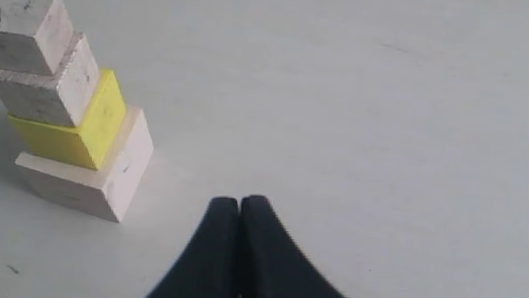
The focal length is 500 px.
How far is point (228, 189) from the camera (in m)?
0.485
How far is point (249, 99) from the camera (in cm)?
54.3
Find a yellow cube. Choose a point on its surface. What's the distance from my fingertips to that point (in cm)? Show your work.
Where the fingertips would meet: pixel (239, 234), depth ≈ 12.0 cm
Yellow cube: pixel (83, 145), depth ≈ 37.4 cm
Ahead = object depth − fingertip depth = 37.4 − 12.0 = 25.4 cm
Right of the fingertips ≈ -11.3 cm
Down from the fingertips ≈ 0.5 cm
Total distance = √(ahead² + right² + down²) = √(25.4² + (-11.3)² + 0.5²) = 27.8 cm
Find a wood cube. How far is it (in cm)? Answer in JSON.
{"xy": [22, 28], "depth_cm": 29.8}
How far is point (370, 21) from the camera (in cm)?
60.0
